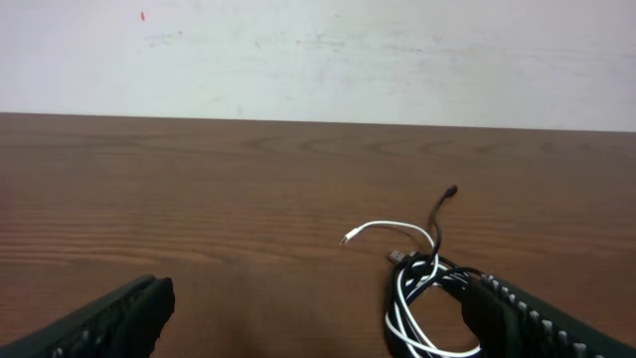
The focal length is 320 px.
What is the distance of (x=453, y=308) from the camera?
0.920 feet

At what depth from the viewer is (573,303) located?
29.3 cm

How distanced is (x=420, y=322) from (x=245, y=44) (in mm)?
489

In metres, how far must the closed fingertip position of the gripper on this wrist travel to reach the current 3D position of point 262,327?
0.186

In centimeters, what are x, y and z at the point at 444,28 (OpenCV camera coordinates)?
(21.5, -26.0, 55.2)

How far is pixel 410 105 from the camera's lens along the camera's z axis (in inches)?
24.46

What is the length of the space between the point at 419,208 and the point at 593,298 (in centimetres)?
18.3

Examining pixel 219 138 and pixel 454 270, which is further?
pixel 219 138

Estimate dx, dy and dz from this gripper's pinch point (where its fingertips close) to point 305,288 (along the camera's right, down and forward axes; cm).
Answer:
(-1.2, 6.4, 19.3)

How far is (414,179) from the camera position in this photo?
1.486 ft

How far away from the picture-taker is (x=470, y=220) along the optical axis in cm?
38.5

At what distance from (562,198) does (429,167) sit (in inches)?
7.08

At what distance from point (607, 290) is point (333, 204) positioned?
28.6cm

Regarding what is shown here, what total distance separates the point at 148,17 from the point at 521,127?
0.722 m

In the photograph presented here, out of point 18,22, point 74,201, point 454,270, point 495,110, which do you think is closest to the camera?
point 454,270

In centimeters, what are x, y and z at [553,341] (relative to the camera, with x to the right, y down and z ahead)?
(4.8, 3.3, 6.5)

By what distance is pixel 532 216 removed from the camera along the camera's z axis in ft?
1.308

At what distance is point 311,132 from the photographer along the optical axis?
0.561m

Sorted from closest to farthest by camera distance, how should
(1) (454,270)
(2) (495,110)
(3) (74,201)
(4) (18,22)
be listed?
(1) (454,270)
(3) (74,201)
(4) (18,22)
(2) (495,110)

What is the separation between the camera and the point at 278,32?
0.536 m

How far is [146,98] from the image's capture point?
0.576 meters

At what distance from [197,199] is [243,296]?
0.155m

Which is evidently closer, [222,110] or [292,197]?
[292,197]

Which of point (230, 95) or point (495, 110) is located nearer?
point (230, 95)

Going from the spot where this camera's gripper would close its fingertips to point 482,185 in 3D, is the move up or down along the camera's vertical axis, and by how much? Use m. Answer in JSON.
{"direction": "up", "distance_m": 0.025}

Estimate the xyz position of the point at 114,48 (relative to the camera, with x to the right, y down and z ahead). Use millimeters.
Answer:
(-340, -217, 529)

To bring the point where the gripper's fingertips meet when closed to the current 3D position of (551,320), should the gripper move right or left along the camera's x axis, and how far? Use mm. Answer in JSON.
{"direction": "right", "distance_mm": 49}
